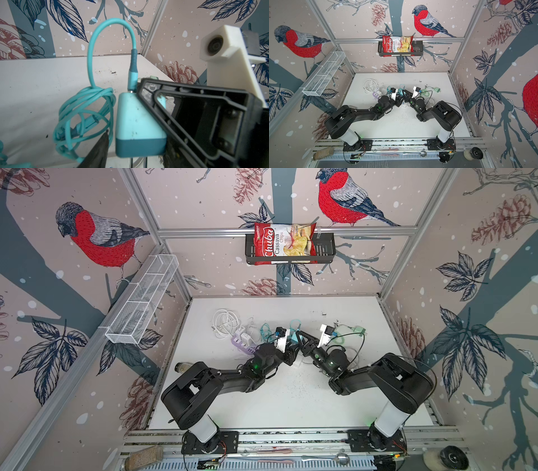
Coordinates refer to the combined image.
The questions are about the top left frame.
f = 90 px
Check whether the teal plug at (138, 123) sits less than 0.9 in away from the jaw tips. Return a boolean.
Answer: False
